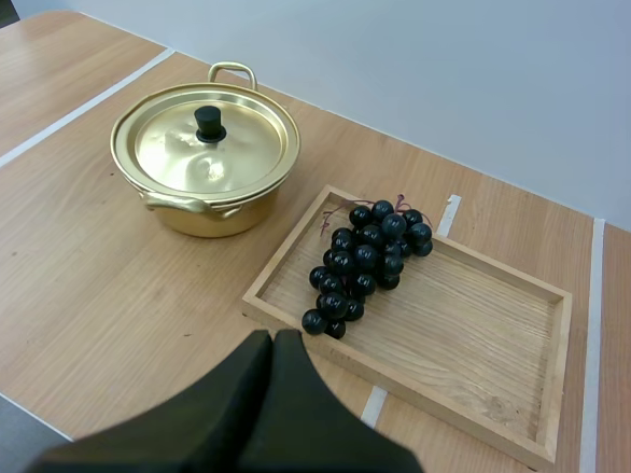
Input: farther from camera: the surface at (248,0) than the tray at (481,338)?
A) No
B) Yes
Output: B
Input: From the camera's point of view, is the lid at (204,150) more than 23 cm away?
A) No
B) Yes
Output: B
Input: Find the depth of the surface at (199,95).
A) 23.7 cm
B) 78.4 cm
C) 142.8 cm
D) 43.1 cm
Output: D
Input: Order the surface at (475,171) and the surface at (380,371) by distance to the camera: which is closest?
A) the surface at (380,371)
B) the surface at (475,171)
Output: A
